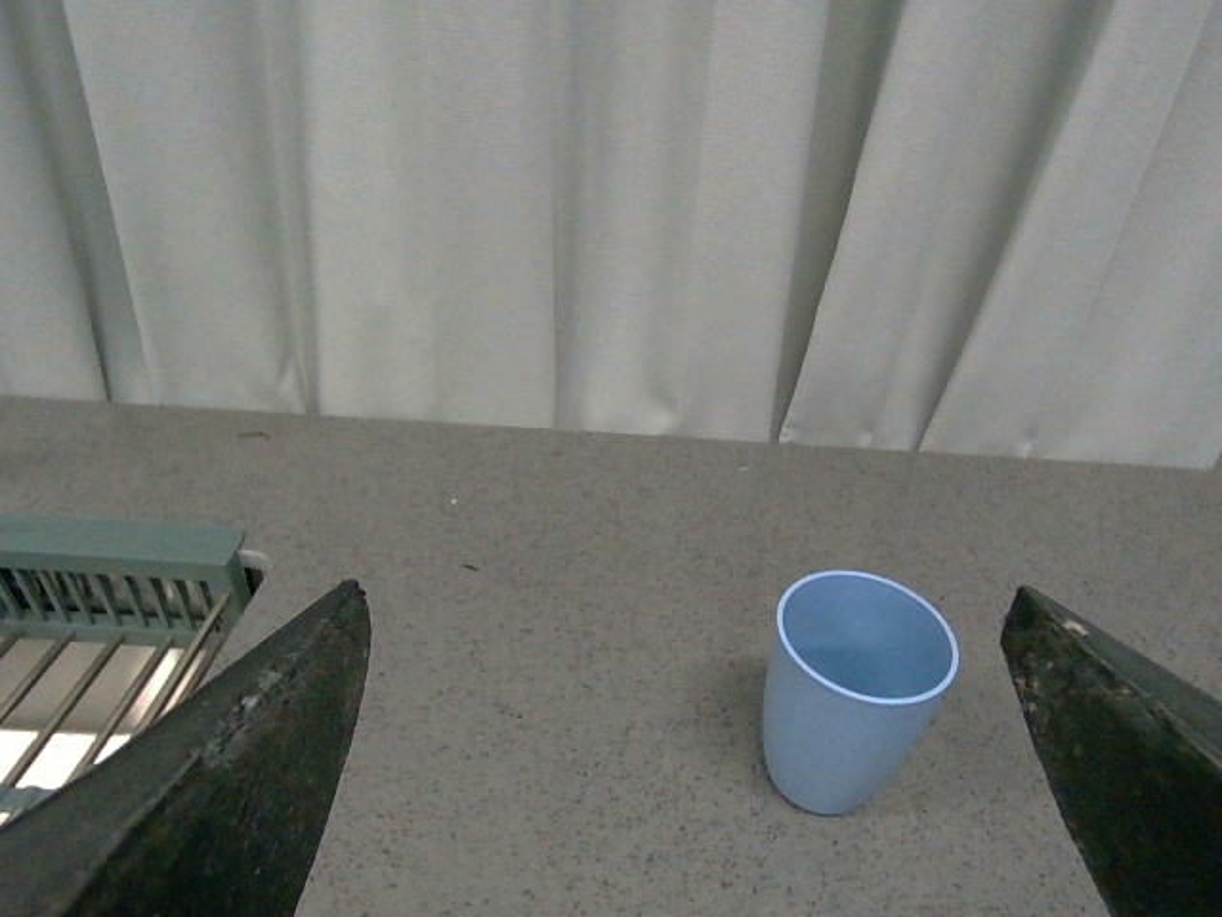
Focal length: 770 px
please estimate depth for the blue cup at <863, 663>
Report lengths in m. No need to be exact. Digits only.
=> 0.38
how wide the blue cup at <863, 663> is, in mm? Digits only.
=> 73
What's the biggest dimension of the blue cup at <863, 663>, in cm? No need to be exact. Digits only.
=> 11
